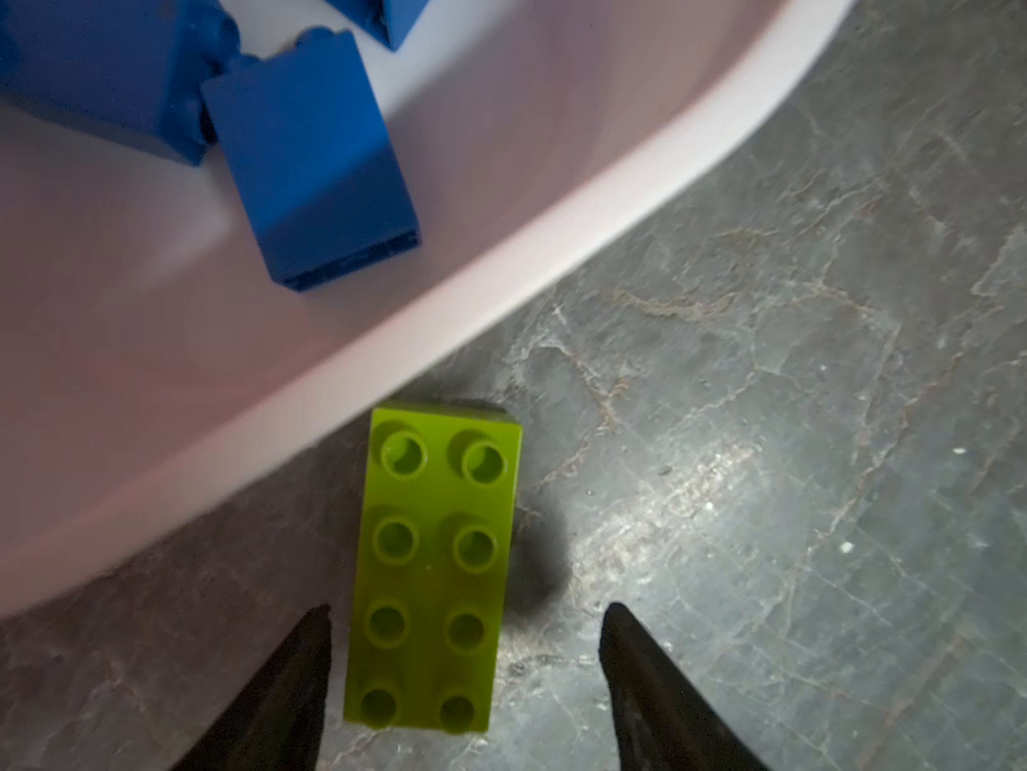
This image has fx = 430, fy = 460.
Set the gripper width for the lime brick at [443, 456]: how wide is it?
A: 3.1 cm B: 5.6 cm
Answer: A
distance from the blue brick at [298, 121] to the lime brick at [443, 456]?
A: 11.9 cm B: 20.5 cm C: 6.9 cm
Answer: C
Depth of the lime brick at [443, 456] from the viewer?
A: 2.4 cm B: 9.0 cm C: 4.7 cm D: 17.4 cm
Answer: B
